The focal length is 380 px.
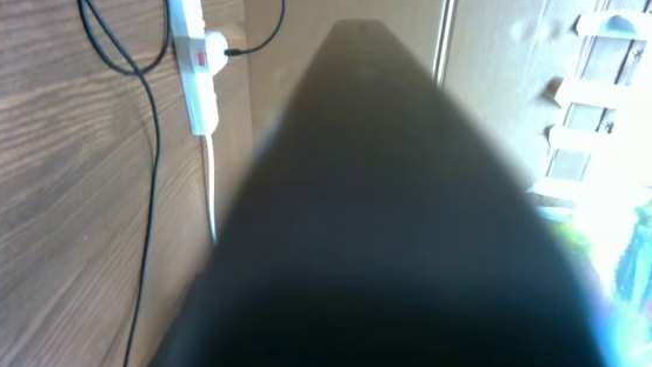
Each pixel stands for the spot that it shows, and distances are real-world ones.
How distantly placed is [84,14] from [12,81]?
103mm

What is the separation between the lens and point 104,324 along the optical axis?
0.392 m

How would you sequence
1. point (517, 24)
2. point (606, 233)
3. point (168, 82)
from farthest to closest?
1. point (606, 233)
2. point (517, 24)
3. point (168, 82)

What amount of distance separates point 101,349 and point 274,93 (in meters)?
0.657

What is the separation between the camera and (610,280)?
1103 mm

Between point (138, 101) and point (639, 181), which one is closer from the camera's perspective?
point (138, 101)

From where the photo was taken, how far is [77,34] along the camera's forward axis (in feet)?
1.100

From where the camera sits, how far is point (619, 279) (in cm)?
109.9

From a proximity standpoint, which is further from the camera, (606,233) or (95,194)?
(606,233)

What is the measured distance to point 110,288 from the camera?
0.398 metres

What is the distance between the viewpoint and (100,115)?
371 mm

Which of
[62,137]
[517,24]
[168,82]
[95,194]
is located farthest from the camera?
[517,24]

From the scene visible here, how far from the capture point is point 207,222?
2.207 ft

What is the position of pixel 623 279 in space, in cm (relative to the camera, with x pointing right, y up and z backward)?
(87.1, -28.1, -109.8)

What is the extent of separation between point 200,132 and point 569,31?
782 mm

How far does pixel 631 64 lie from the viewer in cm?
82.8

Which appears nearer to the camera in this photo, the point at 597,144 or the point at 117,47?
the point at 117,47

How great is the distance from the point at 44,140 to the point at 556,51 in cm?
93.1

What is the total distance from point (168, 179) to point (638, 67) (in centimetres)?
98.3

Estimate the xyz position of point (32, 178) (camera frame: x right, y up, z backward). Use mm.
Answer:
(-226, 4, -293)

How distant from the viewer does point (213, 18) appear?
65.2 cm

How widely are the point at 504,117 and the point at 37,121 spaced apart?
896 millimetres

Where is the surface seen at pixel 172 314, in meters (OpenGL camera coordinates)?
(-0.223, -0.191, -0.551)
